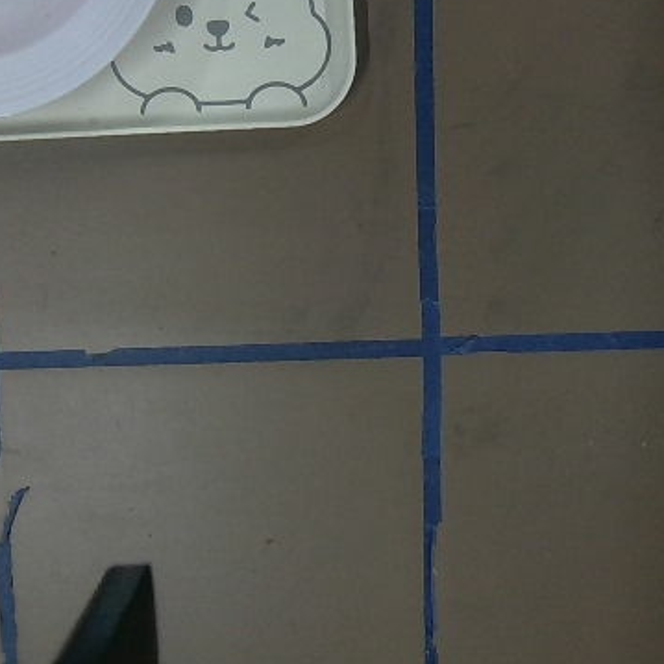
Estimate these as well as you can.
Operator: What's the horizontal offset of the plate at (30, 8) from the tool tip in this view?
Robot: 17.9 cm left
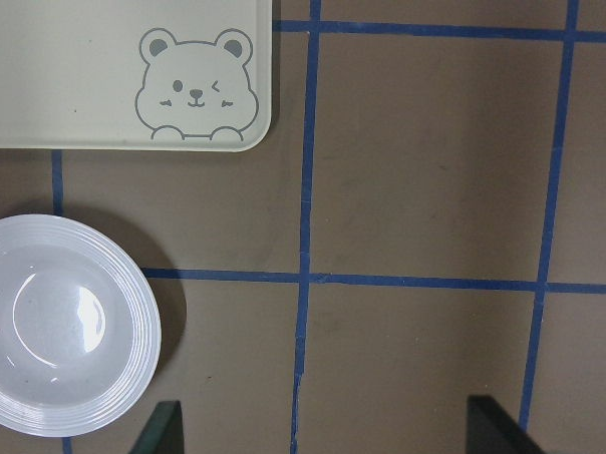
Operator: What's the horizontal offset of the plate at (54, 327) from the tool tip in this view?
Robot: 25.2 cm left
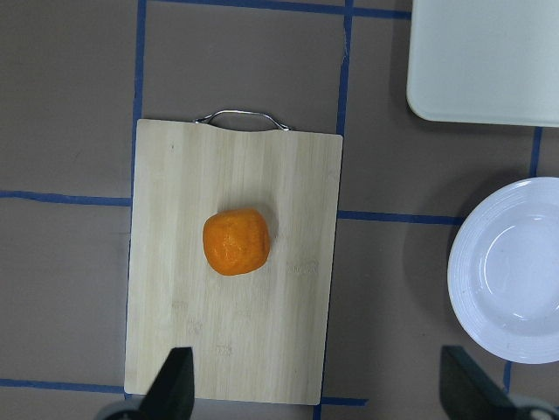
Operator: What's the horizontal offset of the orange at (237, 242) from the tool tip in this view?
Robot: 5.9 cm left
